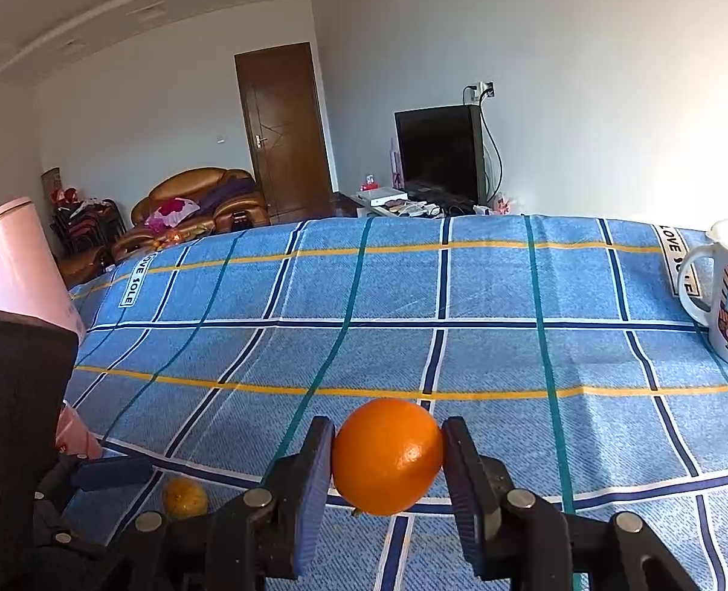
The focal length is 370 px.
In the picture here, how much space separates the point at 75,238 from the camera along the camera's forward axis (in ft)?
9.674

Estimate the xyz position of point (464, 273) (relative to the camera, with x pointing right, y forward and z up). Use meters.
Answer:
(0.085, 0.307, 0.020)

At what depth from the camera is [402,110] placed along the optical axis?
2.266 m

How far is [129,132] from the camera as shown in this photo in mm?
3271

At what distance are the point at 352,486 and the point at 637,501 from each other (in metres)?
0.138

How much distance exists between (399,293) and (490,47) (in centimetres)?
153.4

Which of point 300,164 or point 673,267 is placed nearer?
point 673,267

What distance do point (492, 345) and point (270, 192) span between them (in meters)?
4.322

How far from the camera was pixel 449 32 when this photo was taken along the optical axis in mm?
1489

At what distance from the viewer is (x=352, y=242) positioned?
13.99 inches

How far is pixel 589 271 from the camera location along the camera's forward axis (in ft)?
0.902

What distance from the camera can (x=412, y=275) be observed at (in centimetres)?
32.1

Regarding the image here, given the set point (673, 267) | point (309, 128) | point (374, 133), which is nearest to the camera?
point (673, 267)

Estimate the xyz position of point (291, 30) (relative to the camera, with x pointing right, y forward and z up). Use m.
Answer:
(-0.887, 3.492, 3.138)

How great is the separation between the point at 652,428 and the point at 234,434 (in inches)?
10.08

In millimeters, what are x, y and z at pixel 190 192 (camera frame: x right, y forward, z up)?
(-1740, 3338, 1055)

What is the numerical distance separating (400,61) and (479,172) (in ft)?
4.002

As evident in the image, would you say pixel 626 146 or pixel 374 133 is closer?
pixel 626 146

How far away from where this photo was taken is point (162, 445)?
209 millimetres

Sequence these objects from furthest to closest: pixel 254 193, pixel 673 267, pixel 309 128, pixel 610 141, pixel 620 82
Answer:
pixel 309 128 → pixel 254 193 → pixel 610 141 → pixel 620 82 → pixel 673 267

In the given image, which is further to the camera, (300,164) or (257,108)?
(300,164)

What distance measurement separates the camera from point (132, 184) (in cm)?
348.9

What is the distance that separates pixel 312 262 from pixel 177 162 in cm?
413.3
